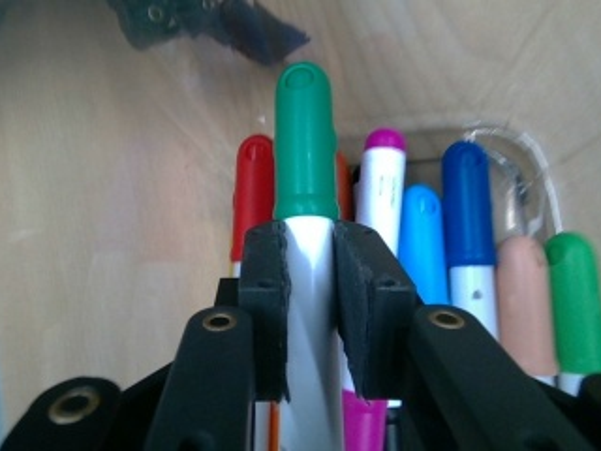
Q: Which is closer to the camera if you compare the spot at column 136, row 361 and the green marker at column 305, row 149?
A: green marker at column 305, row 149
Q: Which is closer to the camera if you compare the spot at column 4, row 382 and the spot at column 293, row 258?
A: spot at column 293, row 258
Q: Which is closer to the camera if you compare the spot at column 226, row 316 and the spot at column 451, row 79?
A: spot at column 226, row 316
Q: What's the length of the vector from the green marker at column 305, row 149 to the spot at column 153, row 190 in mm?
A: 100
